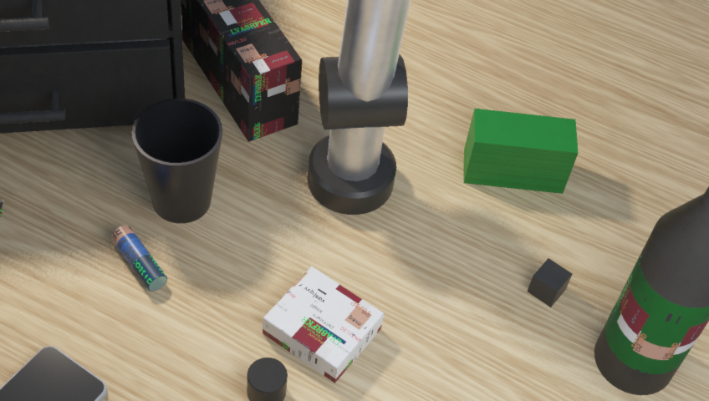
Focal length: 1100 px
- The cylinder seen at (267, 380) and the battery seen at (139, 258): distance?
(A) 364mm (B) 732mm (C) 181mm
- C
- how far away is the cylinder seen at (267, 380) from the camera in this shot
(A) 491mm (B) 954mm
- B
- Please give distance of the box seen at (245, 63) from point (502, 119).
(A) 88mm (B) 153mm (C) 266mm (D) 463mm
- C
- How far away from the viewer does the box seen at (245, 63) sit?
(A) 1094mm (B) 1843mm
- A
- Is the battery seen at (139, 258) nearer than 600mm to the camera or not?
(A) Yes (B) No
- B
